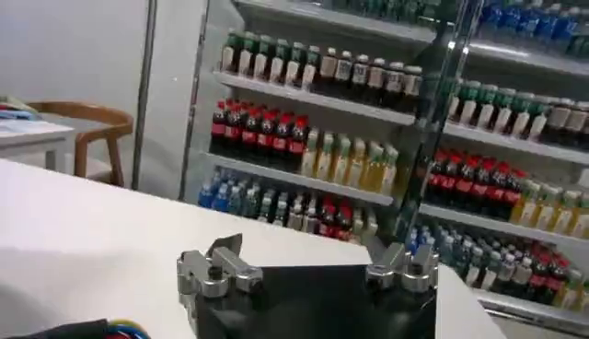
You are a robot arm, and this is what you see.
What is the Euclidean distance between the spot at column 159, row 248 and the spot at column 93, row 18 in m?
2.11
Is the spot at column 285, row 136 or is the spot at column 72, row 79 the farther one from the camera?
spot at column 72, row 79
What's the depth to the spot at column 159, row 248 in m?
0.48
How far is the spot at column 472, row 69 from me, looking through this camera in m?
1.41
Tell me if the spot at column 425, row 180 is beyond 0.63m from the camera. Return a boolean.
true
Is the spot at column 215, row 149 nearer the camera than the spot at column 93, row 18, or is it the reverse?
spot at column 215, row 149
